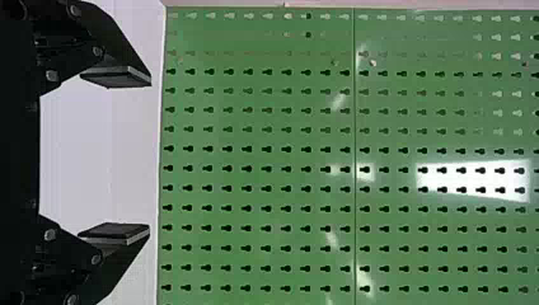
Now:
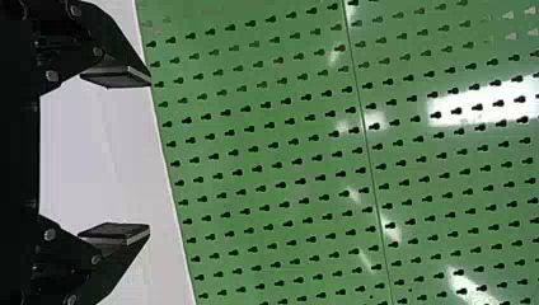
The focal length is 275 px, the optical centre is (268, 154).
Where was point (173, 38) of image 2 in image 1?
[193, 70]
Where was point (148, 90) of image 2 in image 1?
[158, 113]
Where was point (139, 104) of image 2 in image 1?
[147, 126]
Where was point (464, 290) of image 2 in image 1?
out of view
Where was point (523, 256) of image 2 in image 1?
out of view
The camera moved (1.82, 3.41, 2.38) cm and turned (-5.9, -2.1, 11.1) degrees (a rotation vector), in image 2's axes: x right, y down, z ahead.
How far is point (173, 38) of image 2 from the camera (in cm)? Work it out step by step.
Match in image 1: (193, 70)
Lens distortion: small
Without the rotation = (193, 70) rotated by (5.9, 2.1, -11.1) degrees = (183, 55)
Parallax in y = 55 − 38 = 17 px
Pixels from centre = 55 − 154 = -99 px
Depth = (focal length × move down − pixels from centre × move ahead) / parallax = (275 × 3.41 − (-99) × 2.38) / 17 = (937.75 − (-235.62)) / 17 = 1173.37 / 17 = 69.0 cm
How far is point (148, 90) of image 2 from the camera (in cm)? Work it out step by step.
Match in image 1: (158, 113)
Lens distortion: small
Without the rotation = (158, 113) rotated by (5.9, 2.1, -11.1) degrees = (159, 106)
Parallax in y = 106 − 90 = 16 px
Pixels from centre = 106 − 154 = -48 px
Depth = (focal length × move down − pixels from centre × move ahead) / parallax = (275 × 3.41 − (-48) × 2.38) / 16 = (937.75 − (-114.24)) / 16 = 1051.99 / 16 = 65.7 cm
